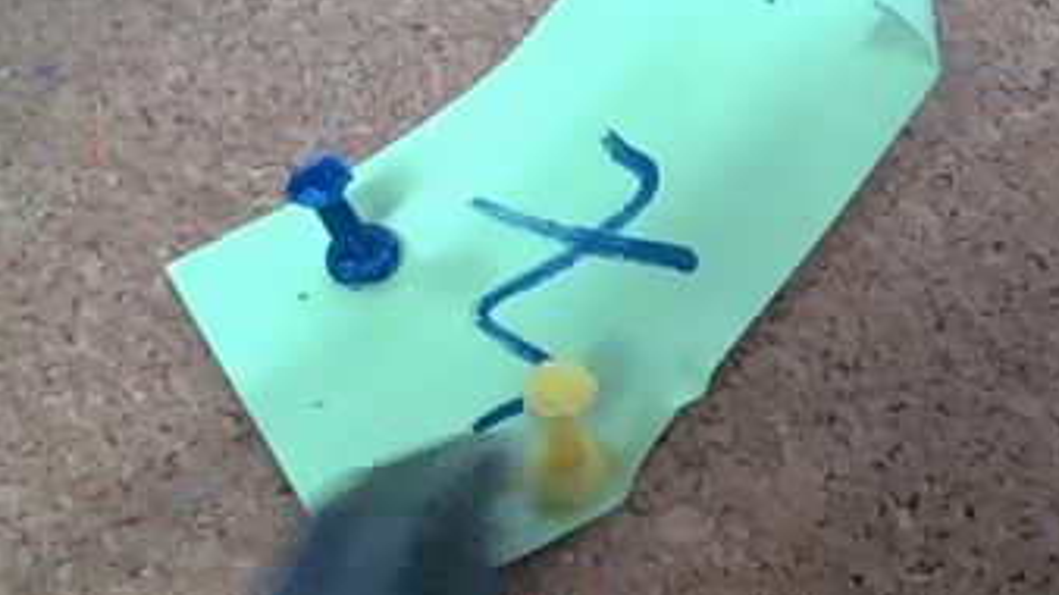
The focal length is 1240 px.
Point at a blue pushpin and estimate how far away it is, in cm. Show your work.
Position in the image: (365, 258)
Edges: (311, 164), (377, 281)
Span in pixels = sqrt((377 - 311)^2 + (281 - 164)^2) = 134 px
Actual span: about 1.3 cm
Distance = focal length * actual span / span in pixels = 1240 * 1.3 / 134 = 12.0 cm
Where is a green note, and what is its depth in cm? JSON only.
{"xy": [603, 211], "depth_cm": 12.8}
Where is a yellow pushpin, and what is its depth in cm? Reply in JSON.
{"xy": [568, 477], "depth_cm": 11.0}
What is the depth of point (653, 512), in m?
0.11
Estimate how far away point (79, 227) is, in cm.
13.2
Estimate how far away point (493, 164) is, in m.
0.13
